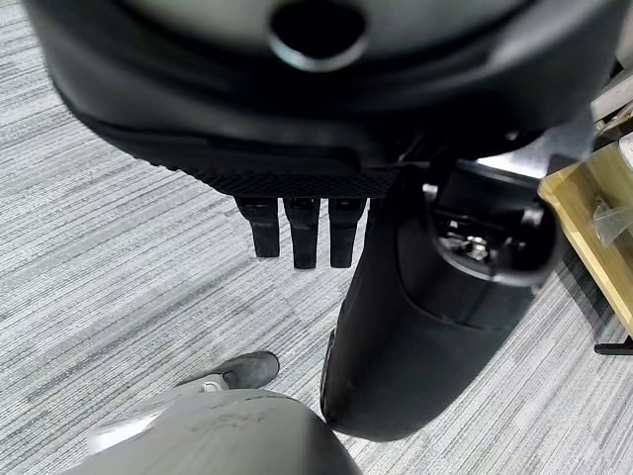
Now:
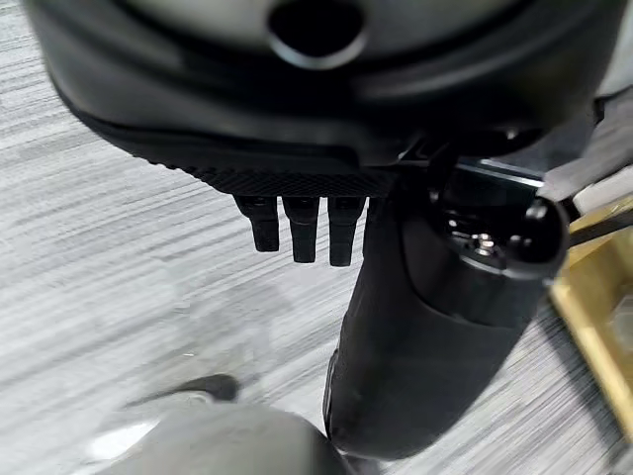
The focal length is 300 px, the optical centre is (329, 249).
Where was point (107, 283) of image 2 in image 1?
[182, 238]
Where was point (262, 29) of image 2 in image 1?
on the gripper
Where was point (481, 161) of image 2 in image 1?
on the gripper
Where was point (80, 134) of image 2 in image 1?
hidden
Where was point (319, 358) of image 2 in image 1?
hidden
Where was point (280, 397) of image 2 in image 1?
hidden
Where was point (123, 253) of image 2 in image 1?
[191, 210]
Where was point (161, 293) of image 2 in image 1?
[231, 242]
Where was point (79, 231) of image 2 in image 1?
[147, 193]
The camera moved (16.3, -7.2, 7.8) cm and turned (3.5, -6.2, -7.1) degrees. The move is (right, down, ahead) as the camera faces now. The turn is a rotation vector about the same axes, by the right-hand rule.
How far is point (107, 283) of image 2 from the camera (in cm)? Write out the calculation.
Match in image 1: (182, 238)
Lens distortion: small
Corrected for the turn = (182, 238) rotated by (-3.5, 6.2, 7.1) degrees = (222, 241)
Disparity in x = 222 - 107 = 115 px
Pixels from centre = 222 - 329 = -107 px
Depth = (focal length * move right - pixels from centre * move ahead) / disparity = (300 * 16.3 - (-107) * 7.8) / 115 = (4890 - (-834.6)) / 115 = 5724.6 / 115 = 49.8 cm
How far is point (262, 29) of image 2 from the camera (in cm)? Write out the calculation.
Match in image 1: it moves with the camera, so can't triangulate
Depth ≈ 4.0 cm
